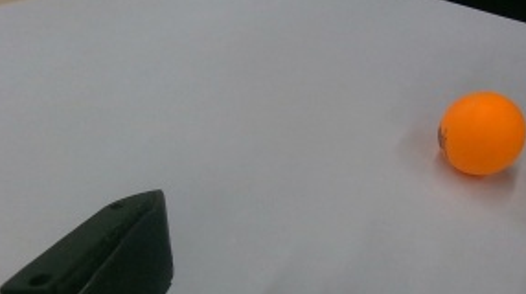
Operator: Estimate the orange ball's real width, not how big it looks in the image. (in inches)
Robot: 1.5 inches
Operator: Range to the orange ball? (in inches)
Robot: 7.0 inches
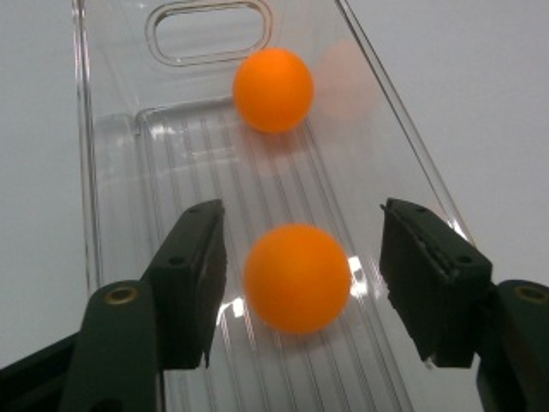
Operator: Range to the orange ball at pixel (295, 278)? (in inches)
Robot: 5.2 inches
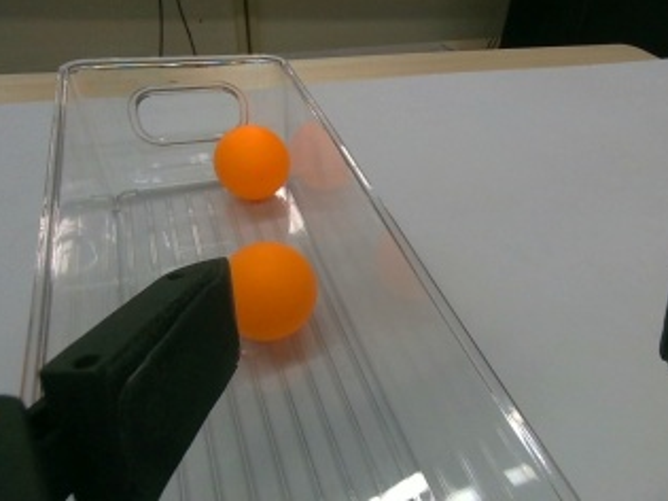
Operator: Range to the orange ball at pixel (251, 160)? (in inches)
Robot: 9.4 inches
